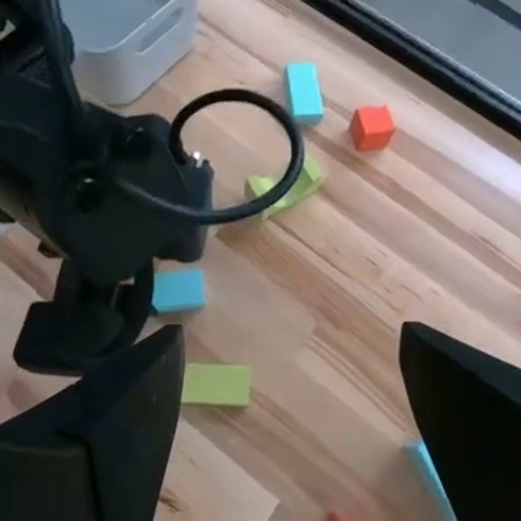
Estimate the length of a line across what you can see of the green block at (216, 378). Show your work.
Actual size ≈ 2.9 cm
Opposite edges: (215, 403), (217, 364)
Size in the image = sqrt((217 - 215)^2 + (403 - 364)^2) = 39 px
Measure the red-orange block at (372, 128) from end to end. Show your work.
Actual size ≈ 4.0 cm
Opposite edges: (350, 128), (394, 128)
Size in the image = 394 - 350 = 44 px
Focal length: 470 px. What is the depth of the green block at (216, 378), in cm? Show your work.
Depth = focal length * actual size / size in the image = 470 * 2.9 / 39 = 34.9 cm
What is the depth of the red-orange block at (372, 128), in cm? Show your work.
Depth = focal length * actual size / size in the image = 470 * 4.0 / 44 = 42.7 cm
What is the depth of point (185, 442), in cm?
36.0
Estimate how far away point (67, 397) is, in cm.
7.0
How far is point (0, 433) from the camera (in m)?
0.059
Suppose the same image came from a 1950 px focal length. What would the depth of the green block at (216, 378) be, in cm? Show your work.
Depth = focal length * actual size / size in the image = 1950 * 2.9 / 39 = 145.0 cm
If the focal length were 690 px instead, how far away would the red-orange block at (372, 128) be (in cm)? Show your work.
Depth = focal length * actual size / size in the image = 690 * 4.0 / 44 = 62.7 cm
